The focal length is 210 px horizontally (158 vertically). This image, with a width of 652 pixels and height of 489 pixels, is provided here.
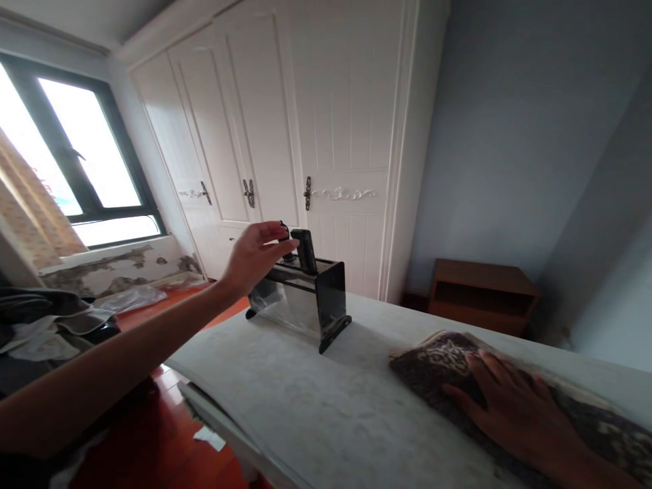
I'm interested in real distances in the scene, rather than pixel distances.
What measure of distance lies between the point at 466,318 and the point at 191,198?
2.203m

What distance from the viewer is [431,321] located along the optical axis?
479 mm

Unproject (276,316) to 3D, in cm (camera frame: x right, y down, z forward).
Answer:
(-10.8, 21.1, 46.8)

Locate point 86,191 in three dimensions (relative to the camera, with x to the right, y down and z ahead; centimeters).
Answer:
(-181.0, -53.5, 165.1)

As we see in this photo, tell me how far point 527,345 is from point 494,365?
14.5 centimetres

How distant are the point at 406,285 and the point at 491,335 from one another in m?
1.282

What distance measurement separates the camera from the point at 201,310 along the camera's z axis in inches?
9.61

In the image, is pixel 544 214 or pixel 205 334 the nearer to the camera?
pixel 205 334

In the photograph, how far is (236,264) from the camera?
258 mm

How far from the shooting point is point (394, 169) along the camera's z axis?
837mm

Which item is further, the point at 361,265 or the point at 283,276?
the point at 361,265

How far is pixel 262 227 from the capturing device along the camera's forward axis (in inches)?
12.19

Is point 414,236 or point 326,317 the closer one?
point 326,317

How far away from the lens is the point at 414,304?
5.459 feet

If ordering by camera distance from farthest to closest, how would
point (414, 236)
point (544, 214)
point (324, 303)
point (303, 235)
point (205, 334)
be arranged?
1. point (414, 236)
2. point (544, 214)
3. point (205, 334)
4. point (324, 303)
5. point (303, 235)

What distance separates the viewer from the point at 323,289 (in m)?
0.361

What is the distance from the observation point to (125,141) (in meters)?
1.710

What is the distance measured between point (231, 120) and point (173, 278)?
1.990 m

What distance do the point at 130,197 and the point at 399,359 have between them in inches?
98.72

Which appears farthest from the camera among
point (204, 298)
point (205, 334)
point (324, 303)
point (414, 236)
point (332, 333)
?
point (414, 236)

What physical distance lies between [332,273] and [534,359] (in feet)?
1.318

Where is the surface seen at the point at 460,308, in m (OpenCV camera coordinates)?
(0.788, 0.495, 1.215)

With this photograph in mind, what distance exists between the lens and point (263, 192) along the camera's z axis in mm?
1232
